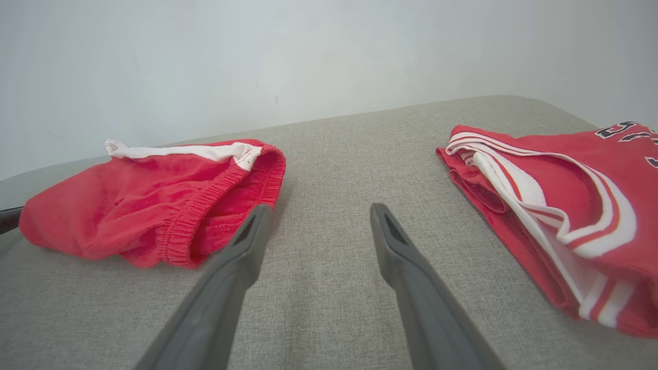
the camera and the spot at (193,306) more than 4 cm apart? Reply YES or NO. YES.
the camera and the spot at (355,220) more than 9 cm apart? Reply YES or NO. YES.
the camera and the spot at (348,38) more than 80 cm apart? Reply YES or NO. NO.
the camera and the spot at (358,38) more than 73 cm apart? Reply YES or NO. NO.
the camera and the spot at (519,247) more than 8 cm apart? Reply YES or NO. YES.
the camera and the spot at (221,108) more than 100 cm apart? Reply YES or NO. NO.
